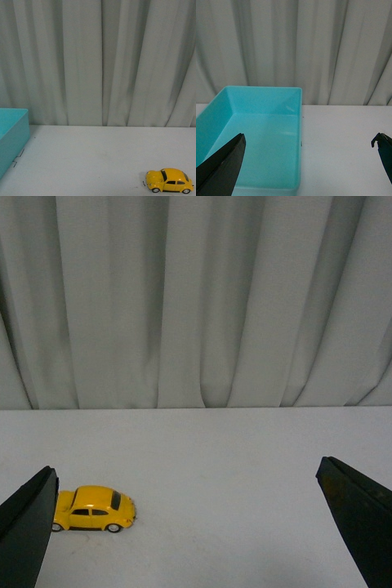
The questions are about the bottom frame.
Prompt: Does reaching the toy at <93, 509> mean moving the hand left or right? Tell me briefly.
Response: My answer: left.

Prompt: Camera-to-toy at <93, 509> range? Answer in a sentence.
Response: The toy at <93, 509> sits about 14.2 in away.

